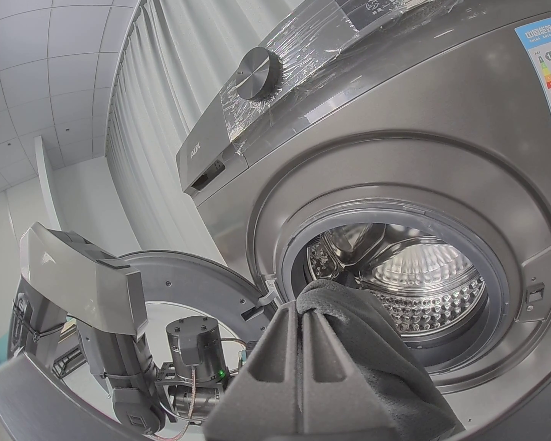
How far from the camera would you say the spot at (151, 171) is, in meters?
1.815
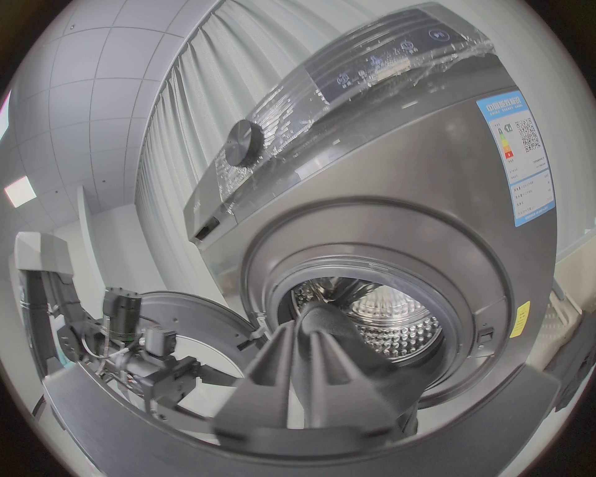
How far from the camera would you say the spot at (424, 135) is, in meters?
0.095
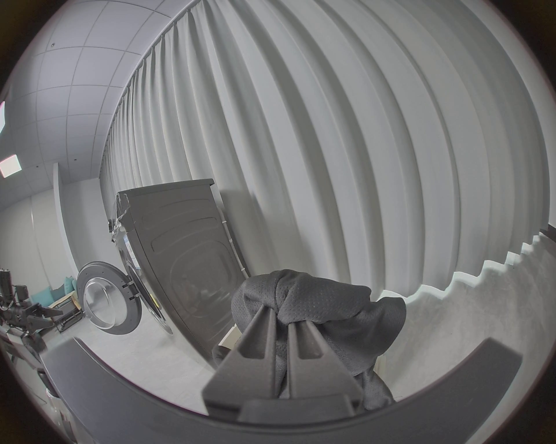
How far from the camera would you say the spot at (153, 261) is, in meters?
0.377
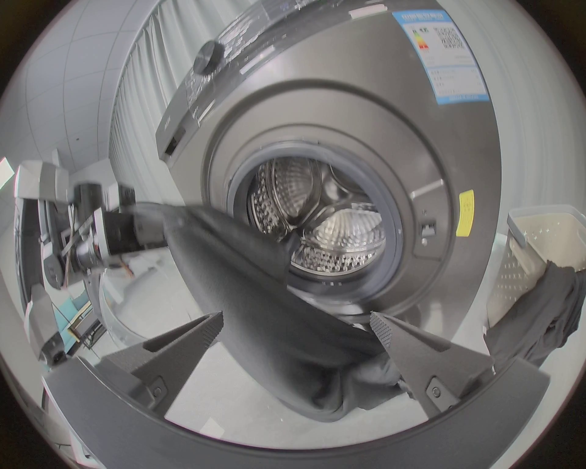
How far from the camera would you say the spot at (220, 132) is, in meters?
0.221
